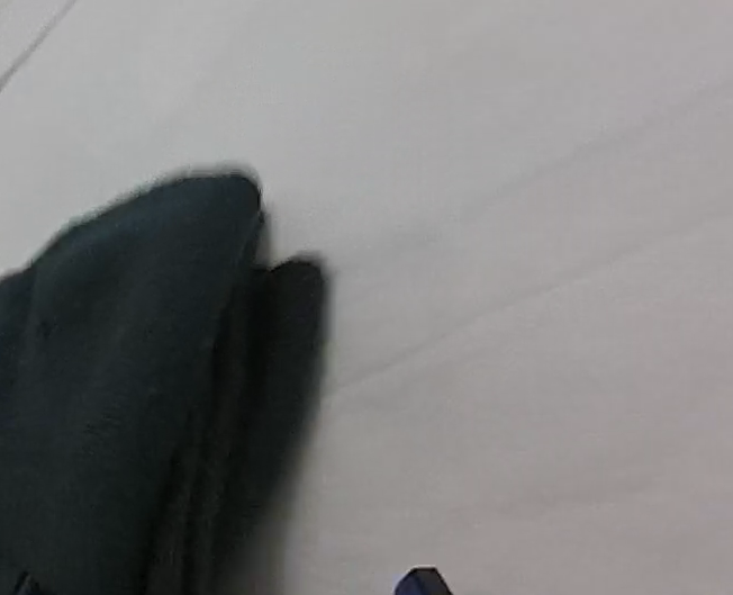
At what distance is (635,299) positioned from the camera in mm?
132

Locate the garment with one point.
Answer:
[33, 431]

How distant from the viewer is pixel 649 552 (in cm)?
10.5

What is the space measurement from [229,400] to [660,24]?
6.01 inches

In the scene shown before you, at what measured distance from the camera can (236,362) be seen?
0.16 meters

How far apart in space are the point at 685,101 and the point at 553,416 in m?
0.09

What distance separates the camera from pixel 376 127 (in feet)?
0.67

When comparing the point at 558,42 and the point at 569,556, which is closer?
the point at 569,556

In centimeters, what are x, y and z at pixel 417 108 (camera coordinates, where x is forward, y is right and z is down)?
(19.9, 1.7, -5.6)

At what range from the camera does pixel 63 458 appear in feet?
0.44

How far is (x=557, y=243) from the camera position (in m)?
0.15

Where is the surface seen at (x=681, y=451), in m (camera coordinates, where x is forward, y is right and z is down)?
(0.112, 0.058, 0.025)

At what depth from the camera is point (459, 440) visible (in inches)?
5.33

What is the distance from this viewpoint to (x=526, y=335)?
0.463 feet

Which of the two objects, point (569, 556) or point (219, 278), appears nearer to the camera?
point (569, 556)

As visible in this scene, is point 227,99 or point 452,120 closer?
point 452,120

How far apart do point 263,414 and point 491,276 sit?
2.44 inches

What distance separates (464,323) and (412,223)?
0.04m
